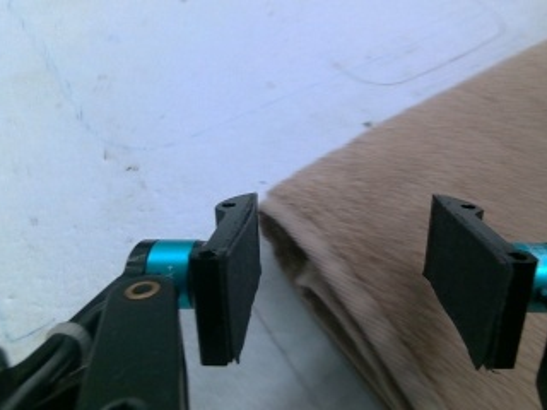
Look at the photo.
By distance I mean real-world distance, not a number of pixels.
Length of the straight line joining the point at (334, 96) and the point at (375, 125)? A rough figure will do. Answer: 3 centimeters
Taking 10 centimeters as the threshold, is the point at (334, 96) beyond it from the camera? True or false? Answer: true
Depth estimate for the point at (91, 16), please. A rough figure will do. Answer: 23 centimeters
